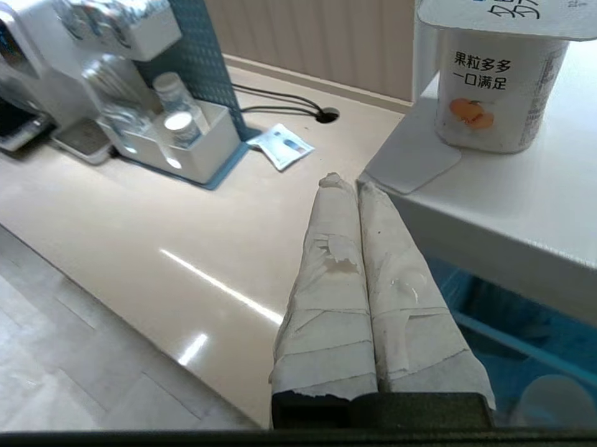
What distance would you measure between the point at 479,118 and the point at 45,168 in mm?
1133

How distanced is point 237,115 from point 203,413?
110.6cm

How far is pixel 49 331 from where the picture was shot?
1800 millimetres

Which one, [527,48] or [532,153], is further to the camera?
[532,153]

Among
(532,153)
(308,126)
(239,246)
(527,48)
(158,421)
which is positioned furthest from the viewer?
(158,421)

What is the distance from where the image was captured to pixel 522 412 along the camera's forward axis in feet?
1.298

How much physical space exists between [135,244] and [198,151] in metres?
0.228

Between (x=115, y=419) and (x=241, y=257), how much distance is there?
1156 mm

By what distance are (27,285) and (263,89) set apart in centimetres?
163.2

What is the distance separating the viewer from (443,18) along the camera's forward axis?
0.150 metres

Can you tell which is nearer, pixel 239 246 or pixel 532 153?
pixel 532 153

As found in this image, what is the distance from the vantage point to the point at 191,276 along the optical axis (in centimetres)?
75.2

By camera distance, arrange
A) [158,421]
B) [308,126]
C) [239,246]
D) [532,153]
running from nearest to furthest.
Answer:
[532,153] → [239,246] → [308,126] → [158,421]

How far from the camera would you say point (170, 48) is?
84.2 cm

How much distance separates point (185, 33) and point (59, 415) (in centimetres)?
152.1

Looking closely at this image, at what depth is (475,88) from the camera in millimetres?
161

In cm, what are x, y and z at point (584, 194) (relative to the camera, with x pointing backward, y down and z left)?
(-15.7, -1.2, -11.7)

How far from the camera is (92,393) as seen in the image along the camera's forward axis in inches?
62.74

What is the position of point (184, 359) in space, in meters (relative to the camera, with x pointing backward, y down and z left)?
(-0.653, 0.219, 0.182)

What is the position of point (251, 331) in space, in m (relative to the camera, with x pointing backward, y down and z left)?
(-0.661, 0.177, 0.076)

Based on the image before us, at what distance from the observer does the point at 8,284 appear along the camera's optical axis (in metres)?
2.003

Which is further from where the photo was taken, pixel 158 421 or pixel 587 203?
pixel 158 421

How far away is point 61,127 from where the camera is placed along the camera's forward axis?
3.611ft
